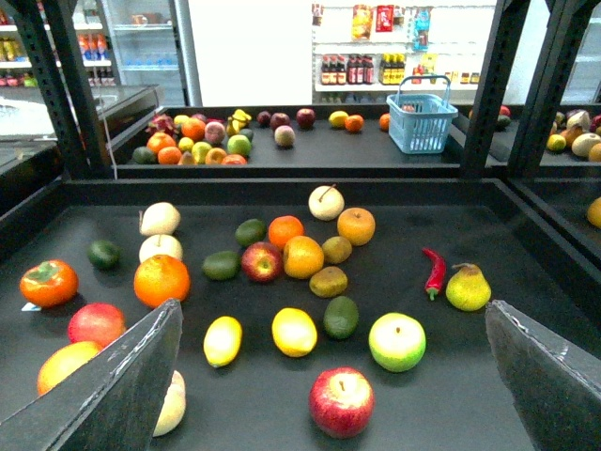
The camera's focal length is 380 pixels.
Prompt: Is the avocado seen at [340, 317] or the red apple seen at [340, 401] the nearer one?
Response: Closer: the red apple

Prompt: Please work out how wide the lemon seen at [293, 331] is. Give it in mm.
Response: 70mm

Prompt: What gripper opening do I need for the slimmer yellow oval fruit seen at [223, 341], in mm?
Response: 58mm wide.

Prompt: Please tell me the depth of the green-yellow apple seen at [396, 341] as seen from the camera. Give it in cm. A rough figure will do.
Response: It's 54cm away.

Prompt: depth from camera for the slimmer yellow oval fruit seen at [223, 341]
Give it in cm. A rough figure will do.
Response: It's about 56cm away.

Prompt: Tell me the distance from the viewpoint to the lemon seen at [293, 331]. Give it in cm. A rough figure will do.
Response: Close to 57cm.

